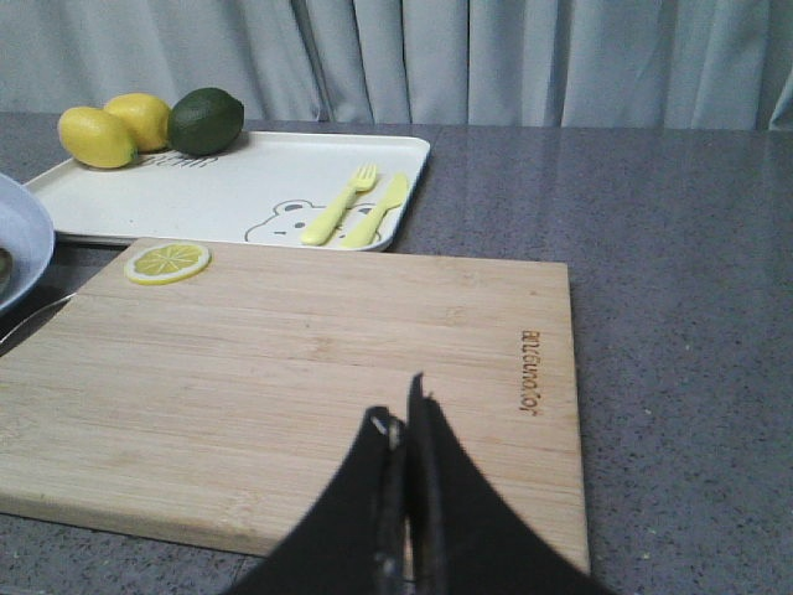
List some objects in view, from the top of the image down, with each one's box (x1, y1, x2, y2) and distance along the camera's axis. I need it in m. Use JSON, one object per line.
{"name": "yellow lemon", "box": [104, 93, 171, 152], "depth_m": 0.667}
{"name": "yellow lemon", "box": [57, 107, 138, 169], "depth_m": 0.624}
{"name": "white tray", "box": [26, 131, 430, 250], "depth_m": 0.600}
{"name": "yellow fork", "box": [300, 164, 377, 245], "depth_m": 0.497}
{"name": "yellow knife", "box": [341, 172, 409, 248], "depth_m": 0.496}
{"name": "light blue plate", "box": [0, 174, 55, 315], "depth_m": 0.496}
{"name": "wooden cutting board", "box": [0, 239, 589, 569], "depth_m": 0.317}
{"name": "lemon slice", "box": [124, 242, 211, 285], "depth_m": 0.439}

